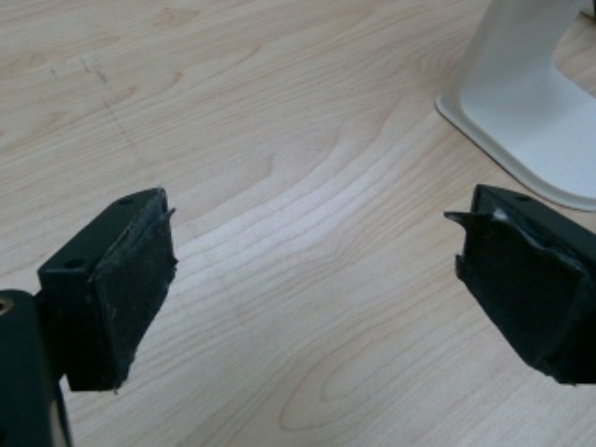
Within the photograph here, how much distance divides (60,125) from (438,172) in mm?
235

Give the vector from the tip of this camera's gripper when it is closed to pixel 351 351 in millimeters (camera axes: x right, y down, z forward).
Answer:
(21, 64, 80)

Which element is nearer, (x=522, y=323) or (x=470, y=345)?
(x=522, y=323)

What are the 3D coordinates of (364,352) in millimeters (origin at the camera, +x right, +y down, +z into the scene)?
(31, 60, 188)

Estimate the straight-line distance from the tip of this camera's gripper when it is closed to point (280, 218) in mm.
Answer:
116

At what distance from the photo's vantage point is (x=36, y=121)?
9.59 inches

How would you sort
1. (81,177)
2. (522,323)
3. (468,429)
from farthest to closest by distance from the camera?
(81,177) > (468,429) > (522,323)

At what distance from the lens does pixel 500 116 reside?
0.269 m

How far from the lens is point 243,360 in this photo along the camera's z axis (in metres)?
0.181

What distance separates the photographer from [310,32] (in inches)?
12.59

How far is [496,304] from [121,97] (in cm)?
25.3

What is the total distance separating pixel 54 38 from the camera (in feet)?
0.943

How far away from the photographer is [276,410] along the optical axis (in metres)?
0.171

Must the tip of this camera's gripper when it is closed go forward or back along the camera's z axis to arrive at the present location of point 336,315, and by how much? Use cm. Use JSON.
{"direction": "forward", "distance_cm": 8.9}

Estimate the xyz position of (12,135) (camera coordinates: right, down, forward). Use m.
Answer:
(-0.170, -0.053, 0.237)

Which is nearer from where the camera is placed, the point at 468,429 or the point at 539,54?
the point at 468,429

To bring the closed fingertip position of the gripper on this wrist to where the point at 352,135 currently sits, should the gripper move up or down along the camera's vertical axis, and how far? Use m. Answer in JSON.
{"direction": "up", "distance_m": 0.053}

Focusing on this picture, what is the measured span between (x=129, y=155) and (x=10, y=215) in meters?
0.069

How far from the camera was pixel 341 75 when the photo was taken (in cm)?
29.4

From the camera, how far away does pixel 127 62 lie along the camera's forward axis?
0.280 meters

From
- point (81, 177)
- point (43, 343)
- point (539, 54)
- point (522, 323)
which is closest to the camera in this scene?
point (43, 343)

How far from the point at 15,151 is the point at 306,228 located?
17.4cm

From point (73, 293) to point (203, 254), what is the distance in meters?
0.138

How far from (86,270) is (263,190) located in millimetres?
167

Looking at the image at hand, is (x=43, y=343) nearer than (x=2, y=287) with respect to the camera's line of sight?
Yes

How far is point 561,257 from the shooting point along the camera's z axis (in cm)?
7.6

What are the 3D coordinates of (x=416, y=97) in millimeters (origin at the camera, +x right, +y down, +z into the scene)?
(84, -90, 290)
